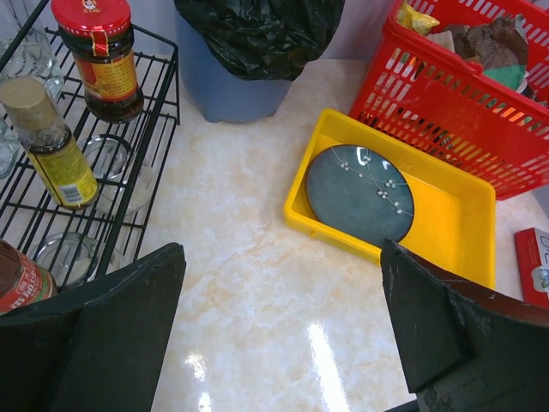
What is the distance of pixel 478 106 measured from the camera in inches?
21.36

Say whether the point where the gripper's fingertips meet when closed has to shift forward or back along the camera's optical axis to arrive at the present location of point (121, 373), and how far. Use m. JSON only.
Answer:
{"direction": "back", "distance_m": 0.058}

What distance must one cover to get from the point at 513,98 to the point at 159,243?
57.3 cm

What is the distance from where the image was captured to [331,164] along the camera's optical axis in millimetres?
625

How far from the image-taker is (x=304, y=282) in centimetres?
53.4

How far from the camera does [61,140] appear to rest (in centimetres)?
27.0

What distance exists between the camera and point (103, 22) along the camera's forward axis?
301 millimetres

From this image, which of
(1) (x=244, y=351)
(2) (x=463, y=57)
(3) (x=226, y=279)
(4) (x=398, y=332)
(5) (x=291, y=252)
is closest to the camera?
(4) (x=398, y=332)

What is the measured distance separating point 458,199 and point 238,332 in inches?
20.36

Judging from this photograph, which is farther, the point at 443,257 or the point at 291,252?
the point at 443,257

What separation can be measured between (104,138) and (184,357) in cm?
30.0

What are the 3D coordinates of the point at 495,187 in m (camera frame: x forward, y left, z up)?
(0.682, -0.445, 0.039)

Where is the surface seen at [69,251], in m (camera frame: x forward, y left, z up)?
(0.348, 0.220, -0.048)

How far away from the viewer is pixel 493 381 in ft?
0.226

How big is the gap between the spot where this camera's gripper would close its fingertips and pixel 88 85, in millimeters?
327

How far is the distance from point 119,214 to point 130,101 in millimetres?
140

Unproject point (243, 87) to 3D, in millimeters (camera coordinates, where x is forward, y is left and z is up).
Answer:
(532, 57, 190)

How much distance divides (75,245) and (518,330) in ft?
1.289

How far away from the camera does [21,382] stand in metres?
0.060

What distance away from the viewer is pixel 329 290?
1.766 ft

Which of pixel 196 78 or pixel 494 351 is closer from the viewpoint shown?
pixel 494 351

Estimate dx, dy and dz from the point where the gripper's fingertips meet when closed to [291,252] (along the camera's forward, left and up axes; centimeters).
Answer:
(40.2, -1.9, -5.7)

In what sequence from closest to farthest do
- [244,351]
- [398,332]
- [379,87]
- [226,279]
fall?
[398,332], [244,351], [226,279], [379,87]

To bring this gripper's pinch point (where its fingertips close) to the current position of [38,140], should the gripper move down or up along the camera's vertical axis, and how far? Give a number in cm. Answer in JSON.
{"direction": "up", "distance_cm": 7.0}

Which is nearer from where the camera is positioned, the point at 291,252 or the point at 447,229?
the point at 291,252

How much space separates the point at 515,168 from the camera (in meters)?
0.620

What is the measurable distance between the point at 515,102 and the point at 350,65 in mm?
394
